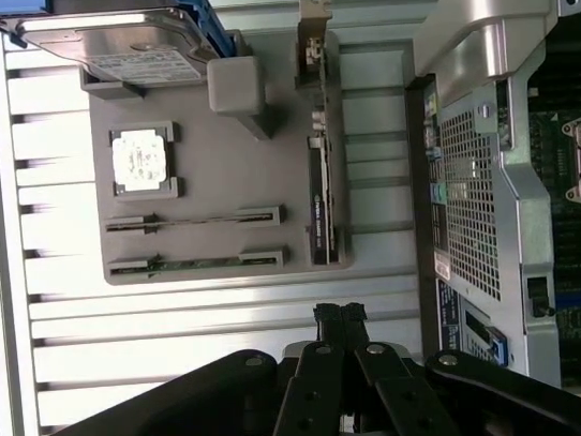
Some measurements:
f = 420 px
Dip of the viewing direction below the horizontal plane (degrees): 85
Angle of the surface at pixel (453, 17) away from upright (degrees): 1
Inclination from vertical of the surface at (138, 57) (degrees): 0
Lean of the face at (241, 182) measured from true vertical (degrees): 89
